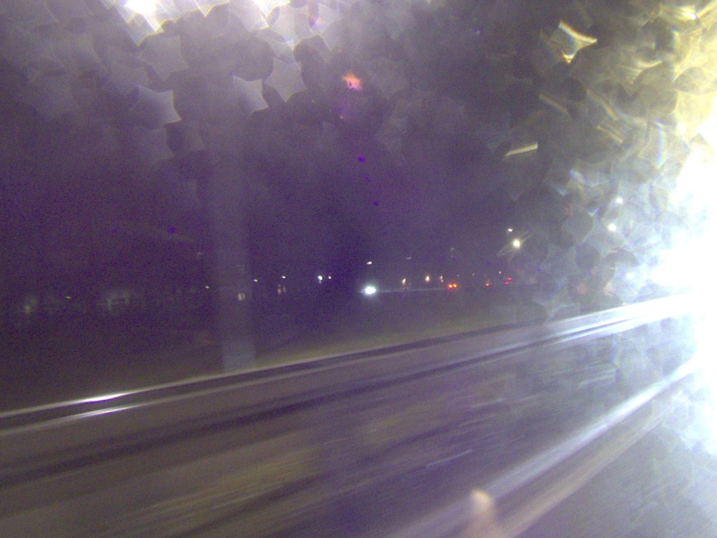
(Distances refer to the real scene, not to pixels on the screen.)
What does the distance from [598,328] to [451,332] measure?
533 cm

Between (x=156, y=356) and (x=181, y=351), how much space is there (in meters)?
1.22

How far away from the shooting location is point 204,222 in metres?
55.1

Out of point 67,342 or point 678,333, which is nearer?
point 678,333

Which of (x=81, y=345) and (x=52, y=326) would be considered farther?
(x=52, y=326)

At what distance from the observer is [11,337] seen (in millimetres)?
38518

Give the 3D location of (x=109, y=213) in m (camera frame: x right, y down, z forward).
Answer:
(-19.77, -4.32, 43.35)

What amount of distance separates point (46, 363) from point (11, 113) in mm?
41854

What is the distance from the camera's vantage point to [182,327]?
46.5m

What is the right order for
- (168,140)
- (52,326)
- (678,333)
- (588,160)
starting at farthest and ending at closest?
(168,140), (52,326), (588,160), (678,333)

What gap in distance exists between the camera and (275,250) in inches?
2682

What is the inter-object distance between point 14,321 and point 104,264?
25.5 feet

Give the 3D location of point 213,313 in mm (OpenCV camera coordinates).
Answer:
(-16290, 4737, 61024)

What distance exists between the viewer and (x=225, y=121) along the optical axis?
22.9 ft

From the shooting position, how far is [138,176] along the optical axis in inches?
1718

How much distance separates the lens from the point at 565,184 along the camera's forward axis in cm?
3163

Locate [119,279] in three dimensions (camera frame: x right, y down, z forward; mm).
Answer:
(-17525, 684, 40094)

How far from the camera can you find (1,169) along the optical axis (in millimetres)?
54449

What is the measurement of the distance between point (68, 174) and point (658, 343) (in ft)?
142

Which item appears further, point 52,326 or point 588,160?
point 52,326

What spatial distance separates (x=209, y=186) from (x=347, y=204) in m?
19.1

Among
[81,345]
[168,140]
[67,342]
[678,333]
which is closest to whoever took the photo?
[678,333]

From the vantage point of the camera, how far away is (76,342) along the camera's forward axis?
38783 millimetres
